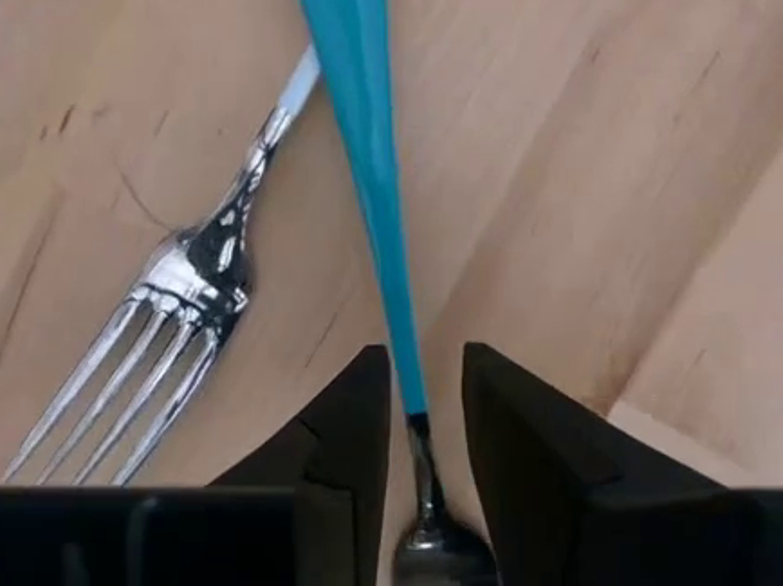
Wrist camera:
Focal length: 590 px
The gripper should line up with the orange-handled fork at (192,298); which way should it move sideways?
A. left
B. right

A

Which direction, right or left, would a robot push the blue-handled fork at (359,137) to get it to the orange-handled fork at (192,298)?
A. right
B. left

B

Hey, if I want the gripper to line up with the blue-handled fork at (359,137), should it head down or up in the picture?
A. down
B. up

B

